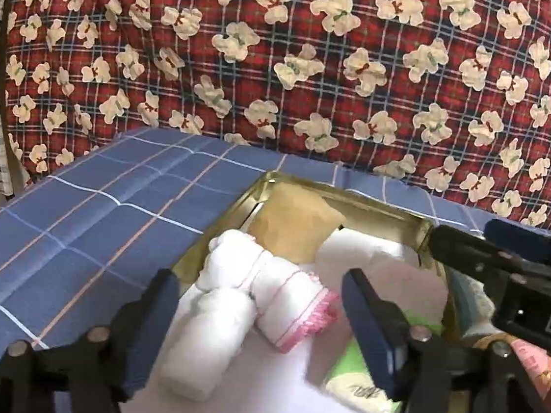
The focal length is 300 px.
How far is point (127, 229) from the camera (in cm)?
28.1
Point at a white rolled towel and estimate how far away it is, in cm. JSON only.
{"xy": [214, 345], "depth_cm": 15.8}
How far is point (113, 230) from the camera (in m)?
0.28
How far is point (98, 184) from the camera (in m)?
0.34
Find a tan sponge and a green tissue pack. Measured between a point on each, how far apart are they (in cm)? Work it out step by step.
Tan sponge: at (293, 227), depth ≈ 22.1 cm
Green tissue pack: at (354, 384), depth ≈ 14.1 cm
Offset in the image plane ≈ 8.9 cm
Depth offset = 22.1 − 14.1 = 8.0 cm
Distance = √(offset in the image plane² + depth offset²) = √(8.9² + 8.0²) = 12.0 cm
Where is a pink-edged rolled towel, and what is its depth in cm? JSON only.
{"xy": [293, 306], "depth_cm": 17.6}
